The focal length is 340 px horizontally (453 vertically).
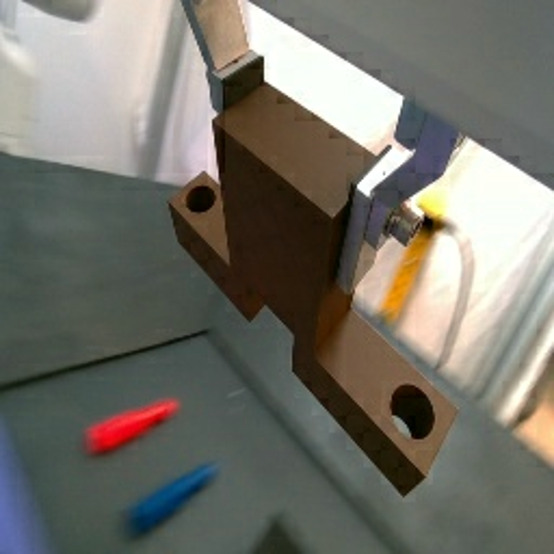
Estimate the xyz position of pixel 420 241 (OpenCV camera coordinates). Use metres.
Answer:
(0.256, -0.049, 0.574)

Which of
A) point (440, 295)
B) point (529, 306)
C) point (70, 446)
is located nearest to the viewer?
point (70, 446)

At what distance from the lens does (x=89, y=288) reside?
45.9cm

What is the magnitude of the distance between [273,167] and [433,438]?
0.113 m

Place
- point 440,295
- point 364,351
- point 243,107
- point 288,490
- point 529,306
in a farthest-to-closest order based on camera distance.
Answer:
point 440,295 > point 529,306 > point 288,490 > point 364,351 > point 243,107

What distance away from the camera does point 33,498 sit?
12.19 inches

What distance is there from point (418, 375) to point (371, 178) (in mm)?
91

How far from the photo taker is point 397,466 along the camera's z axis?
0.153m

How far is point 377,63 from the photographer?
7.2 centimetres

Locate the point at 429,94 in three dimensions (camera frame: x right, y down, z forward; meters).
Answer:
(0.031, -0.027, 0.066)

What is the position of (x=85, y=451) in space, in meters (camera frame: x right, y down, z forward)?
(-0.201, 0.140, 0.364)

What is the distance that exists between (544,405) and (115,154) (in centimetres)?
174.2

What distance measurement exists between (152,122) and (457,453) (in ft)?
3.099

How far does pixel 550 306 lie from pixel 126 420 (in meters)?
0.600

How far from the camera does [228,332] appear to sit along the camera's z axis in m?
0.615

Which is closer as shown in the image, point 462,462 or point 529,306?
point 462,462

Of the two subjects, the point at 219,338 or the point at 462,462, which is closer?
the point at 462,462

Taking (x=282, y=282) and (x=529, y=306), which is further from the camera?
(x=529, y=306)

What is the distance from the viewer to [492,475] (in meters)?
0.456

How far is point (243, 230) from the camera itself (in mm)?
156

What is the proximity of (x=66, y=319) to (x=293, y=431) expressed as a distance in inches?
13.42

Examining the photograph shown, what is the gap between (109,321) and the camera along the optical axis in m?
0.475

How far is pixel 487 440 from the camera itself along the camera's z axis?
1.557ft
